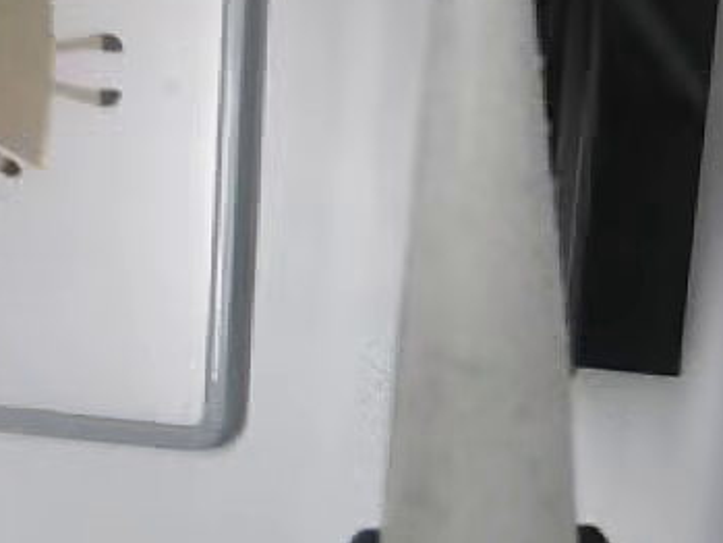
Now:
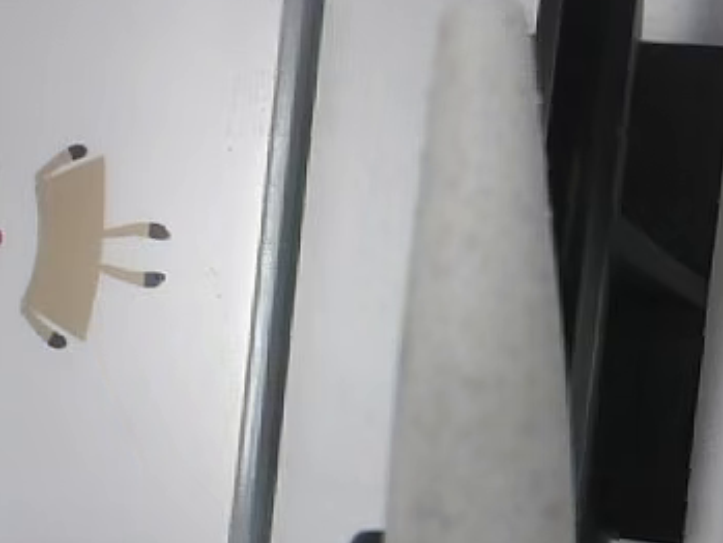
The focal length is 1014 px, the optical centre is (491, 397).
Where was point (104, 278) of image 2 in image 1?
[56, 98]
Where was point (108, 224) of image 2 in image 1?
[57, 37]
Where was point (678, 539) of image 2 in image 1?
[674, 371]
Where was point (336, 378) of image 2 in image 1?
[312, 201]
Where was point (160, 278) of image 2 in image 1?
[116, 96]
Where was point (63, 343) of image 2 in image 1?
[16, 169]
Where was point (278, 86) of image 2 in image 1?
out of view
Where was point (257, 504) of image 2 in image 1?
[233, 339]
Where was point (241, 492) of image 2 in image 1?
[215, 325]
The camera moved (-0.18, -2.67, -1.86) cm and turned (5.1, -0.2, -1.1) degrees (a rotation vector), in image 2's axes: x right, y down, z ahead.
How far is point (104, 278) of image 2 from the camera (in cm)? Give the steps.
Same point in image 1: (56, 98)
Lens distortion: small
Corrected for the turn = (56, 98) rotated by (-5.1, 0.2, 1.1) degrees = (75, 186)
Shift in y = 186 - 278 = -92 px
Pixels from centre = 186 - 397 = -211 px
Depth = (focal length × move down - pixels from centre × move ahead) / shift = (1014 × (-2.67) - (-211) × (-1.86)) / (-92) = (-2707.38 - 392.46) / (-92) = -3099.84 / (-92) = 33.7 cm
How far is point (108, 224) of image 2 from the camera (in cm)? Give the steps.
Same point in image 1: (57, 37)
Lens distortion: small
Corrected for the turn = (57, 37) rotated by (-5.1, 0.2, 1.1) degrees = (79, 128)
Shift in y = 128 - 224 = -96 px
Pixels from centre = 128 - 397 = -269 px
Depth = (focal length × move down - pixels from centre × move ahead) / shift = (1014 × (-2.67) - (-269) × (-1.86)) / (-96) = (-2707.38 - 500.34) / (-96) = -3207.72 / (-96) = 33.4 cm
